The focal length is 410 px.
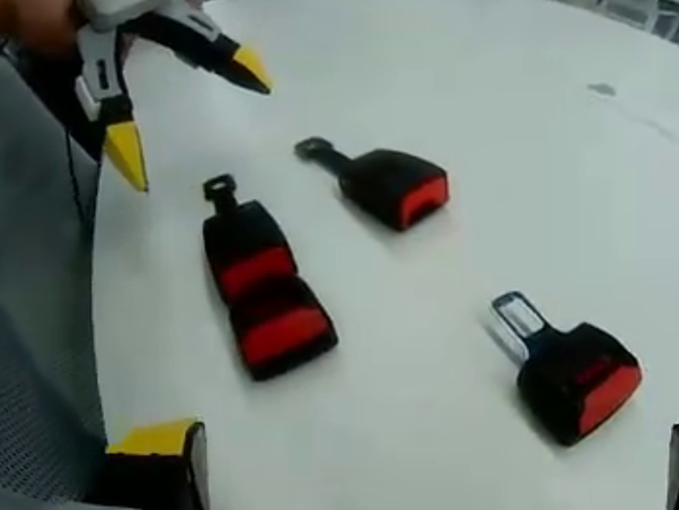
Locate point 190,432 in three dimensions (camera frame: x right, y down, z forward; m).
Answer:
(-0.044, 0.049, 0.105)

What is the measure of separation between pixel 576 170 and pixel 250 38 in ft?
2.256

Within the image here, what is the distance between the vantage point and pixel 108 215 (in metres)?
0.346

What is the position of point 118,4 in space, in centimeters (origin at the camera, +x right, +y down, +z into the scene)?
(-16.4, -16.8, 21.9)

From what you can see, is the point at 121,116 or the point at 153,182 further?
the point at 153,182

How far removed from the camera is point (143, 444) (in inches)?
3.64

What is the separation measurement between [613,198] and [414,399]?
0.252m

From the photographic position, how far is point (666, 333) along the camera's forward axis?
19.3cm

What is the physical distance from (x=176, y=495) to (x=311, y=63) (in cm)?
59.3

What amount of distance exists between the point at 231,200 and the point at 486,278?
0.668ft

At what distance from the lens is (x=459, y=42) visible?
0.604 m

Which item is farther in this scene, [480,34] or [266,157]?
[480,34]

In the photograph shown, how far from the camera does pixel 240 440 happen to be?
187mm

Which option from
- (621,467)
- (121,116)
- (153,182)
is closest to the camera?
(621,467)

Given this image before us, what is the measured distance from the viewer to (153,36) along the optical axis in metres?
0.276

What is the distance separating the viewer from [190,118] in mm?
480

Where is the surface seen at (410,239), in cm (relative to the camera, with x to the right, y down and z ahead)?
(4.8, -1.1, 27.9)

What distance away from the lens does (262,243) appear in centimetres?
24.2

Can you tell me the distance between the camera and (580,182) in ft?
1.029

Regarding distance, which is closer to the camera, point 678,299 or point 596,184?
point 678,299

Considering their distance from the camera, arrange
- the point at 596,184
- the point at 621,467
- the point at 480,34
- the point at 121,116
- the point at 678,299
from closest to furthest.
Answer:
the point at 621,467, the point at 678,299, the point at 121,116, the point at 596,184, the point at 480,34

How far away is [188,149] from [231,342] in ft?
0.869

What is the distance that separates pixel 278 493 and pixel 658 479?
183 mm
